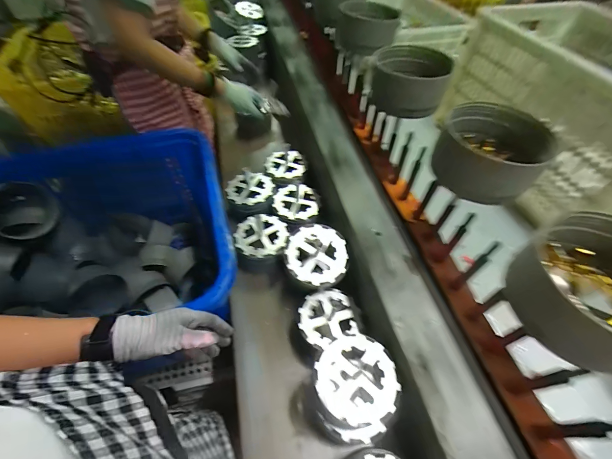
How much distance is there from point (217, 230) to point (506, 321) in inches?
21.71

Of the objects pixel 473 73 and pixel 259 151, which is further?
pixel 259 151

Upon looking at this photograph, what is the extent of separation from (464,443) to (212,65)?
139.1 centimetres

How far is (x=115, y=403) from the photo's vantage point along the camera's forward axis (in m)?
0.26

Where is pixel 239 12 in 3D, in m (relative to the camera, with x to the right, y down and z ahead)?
(-0.355, -1.157, 1.542)

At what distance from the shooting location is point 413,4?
3.991 feet

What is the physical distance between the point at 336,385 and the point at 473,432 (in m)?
0.19

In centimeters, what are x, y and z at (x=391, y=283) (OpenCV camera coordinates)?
(15.3, 9.6, 51.4)

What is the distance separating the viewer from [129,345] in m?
0.37

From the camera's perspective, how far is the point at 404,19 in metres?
1.18

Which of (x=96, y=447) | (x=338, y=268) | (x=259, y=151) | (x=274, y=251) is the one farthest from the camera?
(x=259, y=151)

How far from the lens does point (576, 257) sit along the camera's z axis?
32.0 centimetres

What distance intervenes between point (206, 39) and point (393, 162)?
0.85m

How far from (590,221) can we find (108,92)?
1.16 m

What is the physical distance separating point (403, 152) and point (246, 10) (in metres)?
1.48

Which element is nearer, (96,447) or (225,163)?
(96,447)

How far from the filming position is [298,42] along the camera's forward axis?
1244 mm

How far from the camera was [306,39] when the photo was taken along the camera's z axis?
4.049 feet

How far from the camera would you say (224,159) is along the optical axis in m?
1.12

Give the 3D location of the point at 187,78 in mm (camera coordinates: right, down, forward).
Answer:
(-355, -453, 870)

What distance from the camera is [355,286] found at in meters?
0.58

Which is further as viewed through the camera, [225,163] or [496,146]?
[225,163]

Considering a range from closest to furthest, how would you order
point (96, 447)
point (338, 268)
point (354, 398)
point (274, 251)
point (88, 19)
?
1. point (96, 447)
2. point (354, 398)
3. point (338, 268)
4. point (274, 251)
5. point (88, 19)
